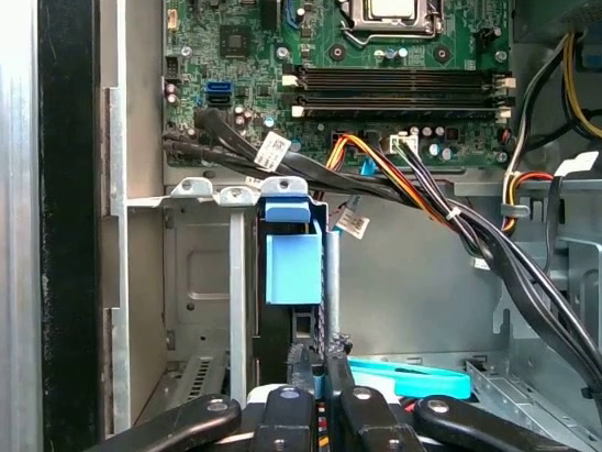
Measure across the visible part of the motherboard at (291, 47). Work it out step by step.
Actual size ≈ 24.2 cm
Edges: (166, 47), (509, 47)
Size in pixels = 509 - 166 = 343 px
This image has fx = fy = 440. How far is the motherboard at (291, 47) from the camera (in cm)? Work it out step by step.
Depth = focal length × actual size / size in pixels = 440 × 24.2 / 343 = 31.0 cm
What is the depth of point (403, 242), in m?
0.326
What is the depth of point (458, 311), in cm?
32.9
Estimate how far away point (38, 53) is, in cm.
13.9
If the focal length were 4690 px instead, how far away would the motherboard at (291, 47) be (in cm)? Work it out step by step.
Depth = focal length × actual size / size in pixels = 4690 × 24.2 / 343 = 330.9 cm
